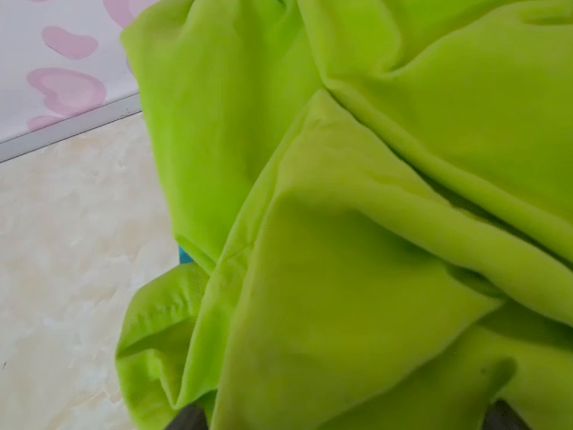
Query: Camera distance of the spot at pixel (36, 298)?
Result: I'd estimate 348 millimetres.
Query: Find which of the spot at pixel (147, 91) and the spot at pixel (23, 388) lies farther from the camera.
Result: The spot at pixel (23, 388) lies farther out.
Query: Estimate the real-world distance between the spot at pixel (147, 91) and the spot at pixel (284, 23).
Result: Straight line: 61 millimetres.
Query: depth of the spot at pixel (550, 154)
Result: 96 millimetres, roughly.
